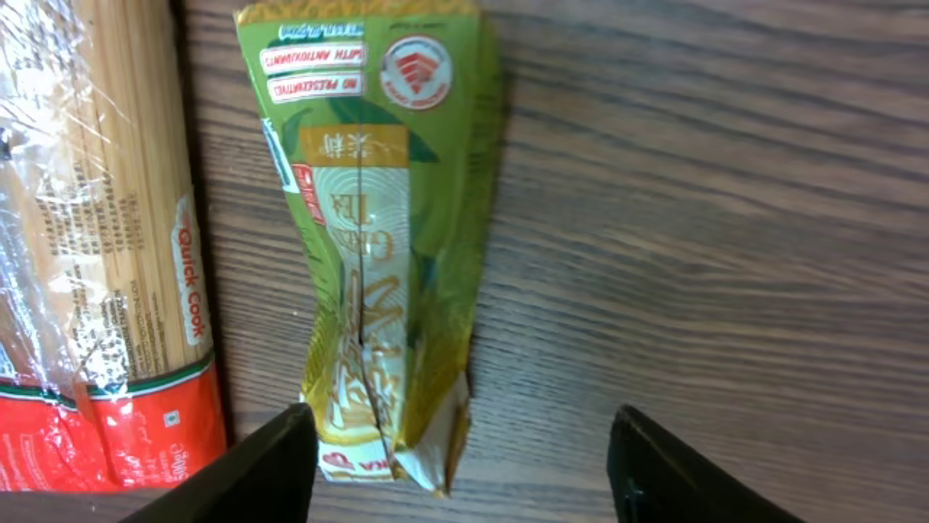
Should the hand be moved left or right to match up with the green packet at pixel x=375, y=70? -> left
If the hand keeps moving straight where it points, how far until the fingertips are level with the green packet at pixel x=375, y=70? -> 3.0 cm
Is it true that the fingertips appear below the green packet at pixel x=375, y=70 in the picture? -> yes
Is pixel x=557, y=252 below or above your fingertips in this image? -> above
